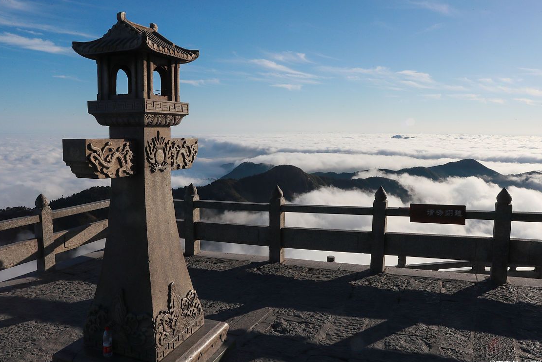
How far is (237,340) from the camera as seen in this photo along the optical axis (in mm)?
5748

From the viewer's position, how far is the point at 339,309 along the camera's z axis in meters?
6.80

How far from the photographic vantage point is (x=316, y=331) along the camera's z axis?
6002mm

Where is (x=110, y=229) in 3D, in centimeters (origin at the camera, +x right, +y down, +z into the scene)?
(-192, 58, 474)

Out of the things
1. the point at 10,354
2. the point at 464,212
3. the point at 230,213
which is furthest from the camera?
the point at 230,213

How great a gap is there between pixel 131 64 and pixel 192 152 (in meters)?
1.41

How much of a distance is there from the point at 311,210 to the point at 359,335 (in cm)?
361

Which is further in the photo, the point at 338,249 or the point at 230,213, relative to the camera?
the point at 230,213

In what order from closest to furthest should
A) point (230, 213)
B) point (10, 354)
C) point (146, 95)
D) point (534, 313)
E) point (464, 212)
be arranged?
point (146, 95)
point (10, 354)
point (534, 313)
point (464, 212)
point (230, 213)

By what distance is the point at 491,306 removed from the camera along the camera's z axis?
6.94m

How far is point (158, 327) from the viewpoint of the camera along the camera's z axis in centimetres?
453

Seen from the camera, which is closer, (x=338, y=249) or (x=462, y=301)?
(x=462, y=301)

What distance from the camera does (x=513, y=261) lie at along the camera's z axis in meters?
7.97

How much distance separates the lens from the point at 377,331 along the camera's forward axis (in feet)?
19.7

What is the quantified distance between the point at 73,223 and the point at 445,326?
65.9 meters

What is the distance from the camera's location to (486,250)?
810 cm

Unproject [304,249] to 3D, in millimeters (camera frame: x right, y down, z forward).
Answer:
(757, 1560, 9040)

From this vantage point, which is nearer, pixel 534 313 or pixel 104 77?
pixel 104 77

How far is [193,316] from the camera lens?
5175 millimetres

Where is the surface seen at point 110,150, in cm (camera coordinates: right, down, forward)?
(-168, -32, 416)

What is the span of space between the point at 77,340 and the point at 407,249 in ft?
20.8

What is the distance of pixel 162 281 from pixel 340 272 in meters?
4.97

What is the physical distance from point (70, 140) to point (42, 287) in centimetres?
529
